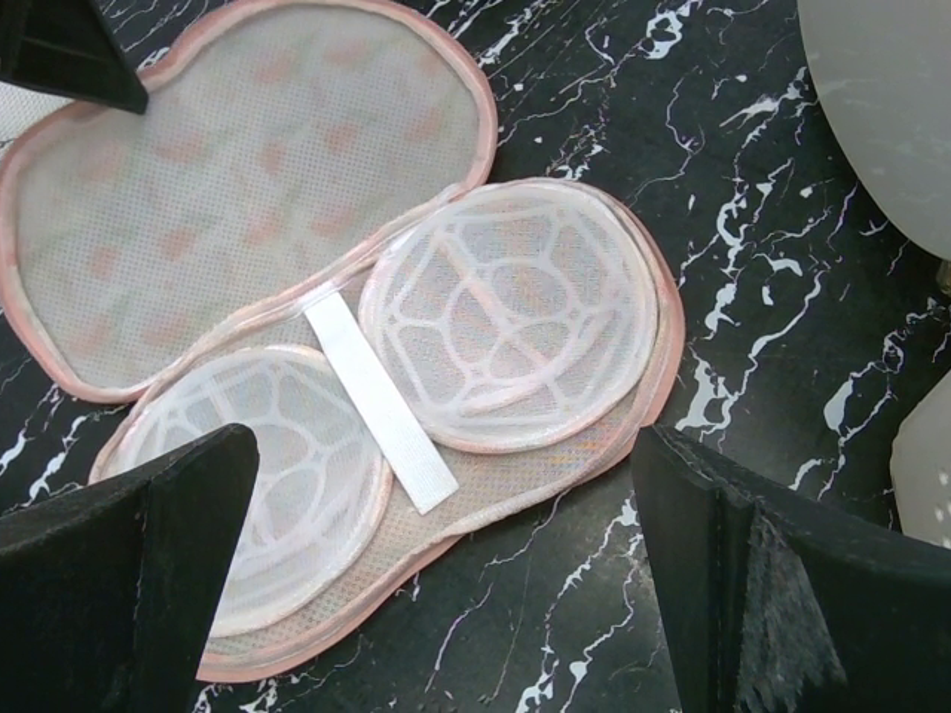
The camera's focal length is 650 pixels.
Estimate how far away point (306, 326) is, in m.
0.35
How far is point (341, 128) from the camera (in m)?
0.40
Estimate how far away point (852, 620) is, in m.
0.07
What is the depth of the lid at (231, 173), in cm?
39.2
